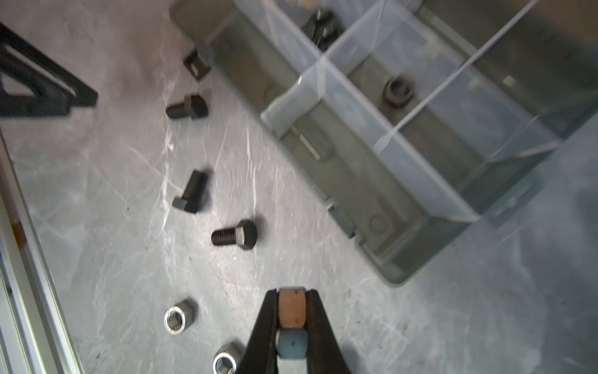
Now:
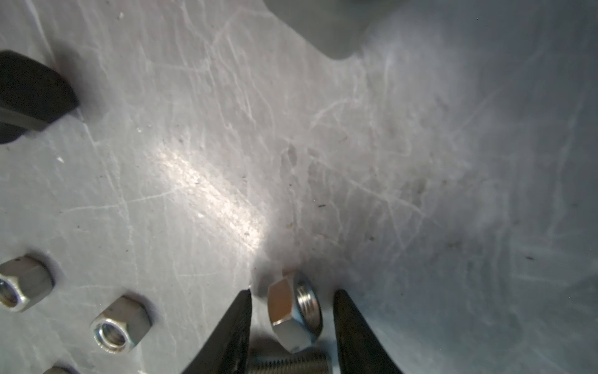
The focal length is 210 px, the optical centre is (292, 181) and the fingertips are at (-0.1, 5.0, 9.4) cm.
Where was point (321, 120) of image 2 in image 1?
[365, 282]
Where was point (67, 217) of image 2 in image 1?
[222, 287]
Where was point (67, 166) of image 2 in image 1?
[236, 262]
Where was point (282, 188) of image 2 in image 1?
[341, 307]
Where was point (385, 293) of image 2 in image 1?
out of view
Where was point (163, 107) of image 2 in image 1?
[296, 253]
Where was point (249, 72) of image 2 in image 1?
[338, 252]
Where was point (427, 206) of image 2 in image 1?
[408, 337]
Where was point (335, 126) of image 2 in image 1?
[370, 287]
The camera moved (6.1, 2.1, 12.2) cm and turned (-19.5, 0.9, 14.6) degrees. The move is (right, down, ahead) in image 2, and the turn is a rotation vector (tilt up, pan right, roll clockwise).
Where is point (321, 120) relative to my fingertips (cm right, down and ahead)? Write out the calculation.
In image 1: (365, 282)
Lens distortion: small, but non-square pixels can throw off triangulation
Estimated depth: about 8.0 cm
Right of the camera = (x - centre x) * depth / focal length = (321 - 292) * 8.0 / 210 = 1.1 cm
Down from the camera = (y - centre y) * depth / focal length = (120 - 181) * 8.0 / 210 = -2.3 cm
From the fingertips = (right, down, depth) - fingertips = (1.1, -2.3, 8.0) - (-0.1, 5.0, 9.4) = (1.2, -7.3, -1.4) cm
If I closed now, would that point be between the fingertips? no
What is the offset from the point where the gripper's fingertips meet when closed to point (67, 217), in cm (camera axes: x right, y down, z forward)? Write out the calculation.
In image 1: (222, 287)
Lens distortion: small
Without the rotation = (222, 287) rotated by (19.5, -0.9, -14.6) degrees = (244, 221)
Shift in x = 244 - 67 = 177 px
Pixels from centre = 244 - 292 = -48 px
Depth = (focal length * move right - pixels from centre * move ahead) / shift = (210 * 6.1 - (-48) * 12.2) / 177 = (1281 - (-585.6)) / 177 = 1866.6 / 177 = 10.5 cm
Right of the camera = (x - centre x) * depth / focal length = (67 - 292) * 10.5 / 210 = -11.2 cm
Down from the camera = (y - centre y) * depth / focal length = (217 - 181) * 10.5 / 210 = 1.8 cm
From the fingertips = (right, down, depth) - fingertips = (-11.2, 1.8, 10.5) - (-0.1, 5.0, 9.4) = (-11.1, -3.2, 1.1) cm
If I closed now, would that point be between the fingertips? no
